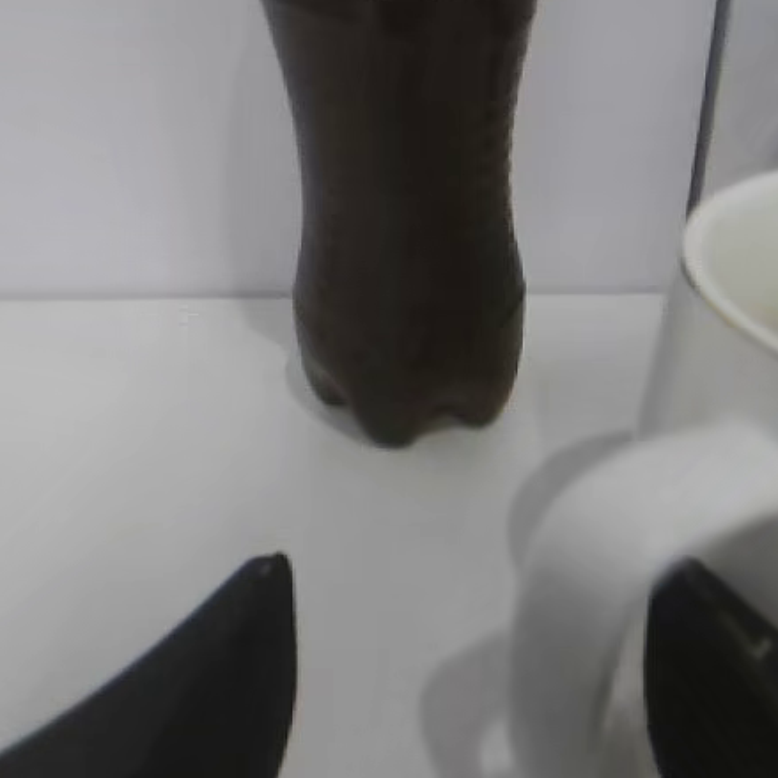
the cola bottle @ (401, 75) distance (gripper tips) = 114 mm
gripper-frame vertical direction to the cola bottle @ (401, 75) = up
